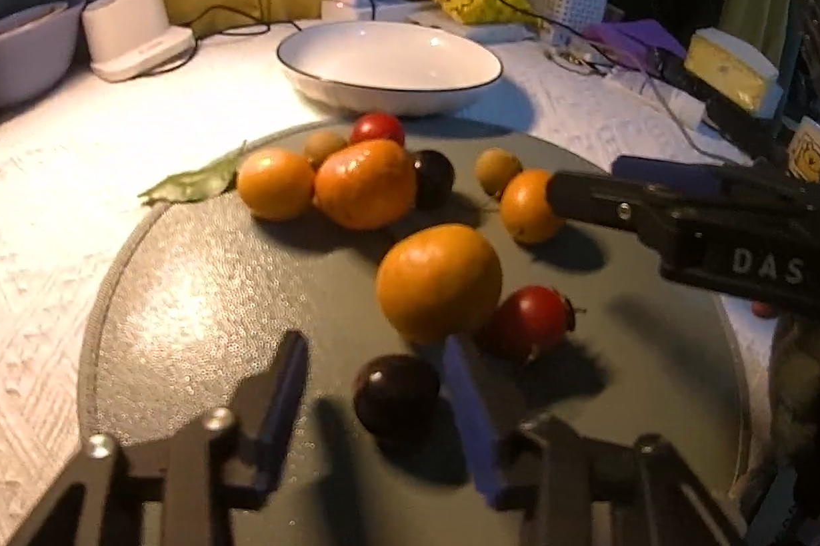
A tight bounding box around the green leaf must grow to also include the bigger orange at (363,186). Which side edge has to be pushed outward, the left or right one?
right

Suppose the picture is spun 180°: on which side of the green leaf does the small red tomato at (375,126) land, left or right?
left

